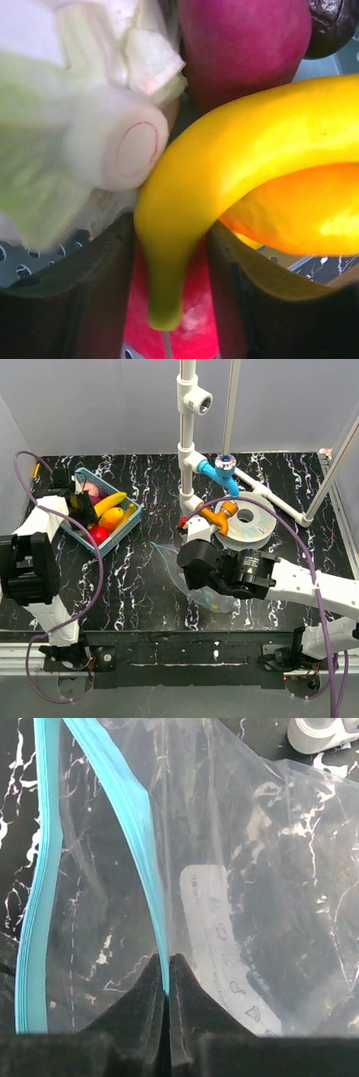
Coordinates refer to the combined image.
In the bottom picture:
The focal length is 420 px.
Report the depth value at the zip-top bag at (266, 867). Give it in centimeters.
The camera is 33.4 cm from the zip-top bag at (266, 867).
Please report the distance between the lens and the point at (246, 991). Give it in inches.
It's about 13.0 in away.
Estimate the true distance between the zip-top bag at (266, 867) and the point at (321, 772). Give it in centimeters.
Roughly 8.5 cm.
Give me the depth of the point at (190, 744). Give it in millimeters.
Depth: 337 mm.
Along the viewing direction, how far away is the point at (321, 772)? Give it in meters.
Somewhere near 0.330 m.
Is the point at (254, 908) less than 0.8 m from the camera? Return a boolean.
true
